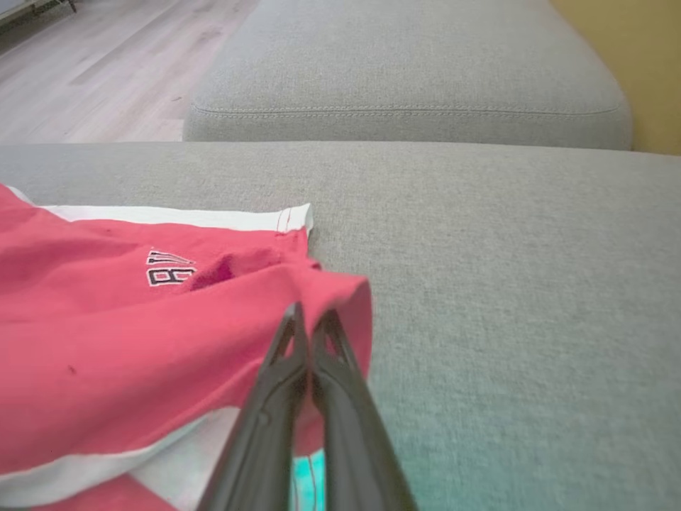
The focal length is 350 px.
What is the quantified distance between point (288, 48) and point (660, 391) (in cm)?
50.3

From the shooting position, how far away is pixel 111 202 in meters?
0.229

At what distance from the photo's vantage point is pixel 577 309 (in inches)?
6.70

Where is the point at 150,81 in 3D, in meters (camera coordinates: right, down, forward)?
(-0.752, -0.688, 1.350)

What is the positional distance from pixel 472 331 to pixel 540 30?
0.522m

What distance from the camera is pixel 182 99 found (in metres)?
1.220

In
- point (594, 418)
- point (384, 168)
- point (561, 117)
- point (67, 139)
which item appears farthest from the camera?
point (67, 139)

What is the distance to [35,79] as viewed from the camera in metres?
1.460

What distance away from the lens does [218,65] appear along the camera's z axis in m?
0.477

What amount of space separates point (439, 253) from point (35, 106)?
68.63 inches

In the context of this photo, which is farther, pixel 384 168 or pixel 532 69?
pixel 532 69

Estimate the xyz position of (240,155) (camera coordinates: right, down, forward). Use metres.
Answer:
(-0.081, -0.081, 0.284)

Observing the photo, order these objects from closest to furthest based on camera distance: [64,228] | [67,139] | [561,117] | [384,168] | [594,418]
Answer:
[594,418] < [64,228] < [384,168] < [561,117] < [67,139]

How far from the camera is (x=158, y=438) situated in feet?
0.337

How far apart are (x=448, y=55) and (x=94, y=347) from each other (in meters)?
0.474

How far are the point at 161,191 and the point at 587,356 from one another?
0.854 ft

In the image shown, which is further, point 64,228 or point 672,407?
point 64,228

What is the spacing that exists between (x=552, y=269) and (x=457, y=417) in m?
0.099

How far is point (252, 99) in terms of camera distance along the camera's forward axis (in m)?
0.424

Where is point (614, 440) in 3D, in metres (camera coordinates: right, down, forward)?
(0.102, 0.069, 0.131)

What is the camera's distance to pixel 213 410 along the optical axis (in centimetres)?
10.8

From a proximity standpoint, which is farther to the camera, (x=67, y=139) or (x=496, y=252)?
(x=67, y=139)

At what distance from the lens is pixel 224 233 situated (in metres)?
0.189
